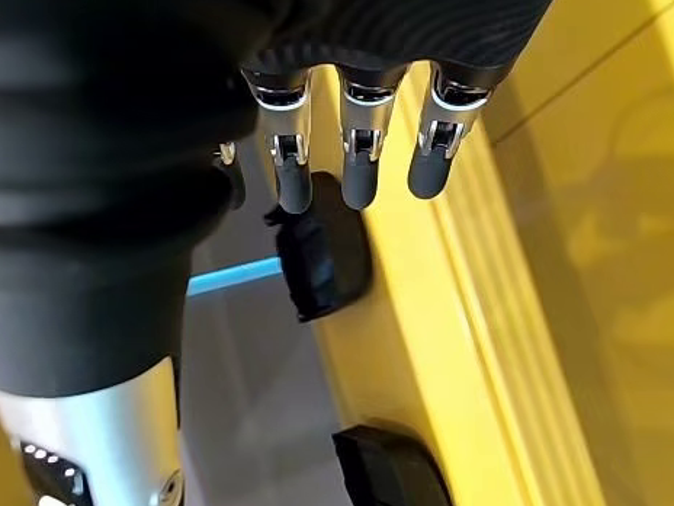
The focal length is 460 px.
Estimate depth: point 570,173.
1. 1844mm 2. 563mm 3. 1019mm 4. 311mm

2

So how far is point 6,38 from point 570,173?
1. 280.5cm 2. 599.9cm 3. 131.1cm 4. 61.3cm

4

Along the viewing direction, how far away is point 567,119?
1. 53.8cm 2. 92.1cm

1

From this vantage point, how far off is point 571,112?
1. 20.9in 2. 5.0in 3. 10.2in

1

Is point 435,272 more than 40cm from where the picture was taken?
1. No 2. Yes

1

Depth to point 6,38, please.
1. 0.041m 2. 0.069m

1

